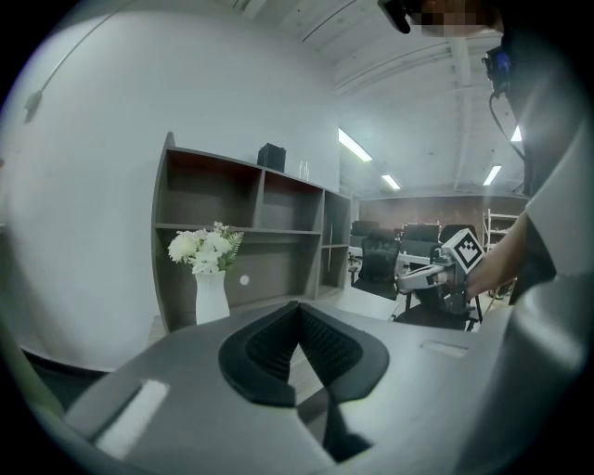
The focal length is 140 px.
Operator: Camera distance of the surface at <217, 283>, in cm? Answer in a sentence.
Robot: The estimated depth of the surface at <217, 283> from the camera is 32.0cm.
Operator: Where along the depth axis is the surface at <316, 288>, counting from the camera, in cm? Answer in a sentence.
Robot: The range from the camera to the surface at <316, 288> is 68.2cm.
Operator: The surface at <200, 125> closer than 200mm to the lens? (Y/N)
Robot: N
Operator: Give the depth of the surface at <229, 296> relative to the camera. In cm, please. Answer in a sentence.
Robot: In this image, the depth of the surface at <229, 296> is roughly 56.2cm.
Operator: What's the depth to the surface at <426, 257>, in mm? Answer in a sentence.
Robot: The z-distance from the camera to the surface at <426, 257> is 1884mm.
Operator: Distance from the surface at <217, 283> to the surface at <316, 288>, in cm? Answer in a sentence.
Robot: In the real scene, the surface at <316, 288> and the surface at <217, 283> are separated by 49.4cm, point to point.
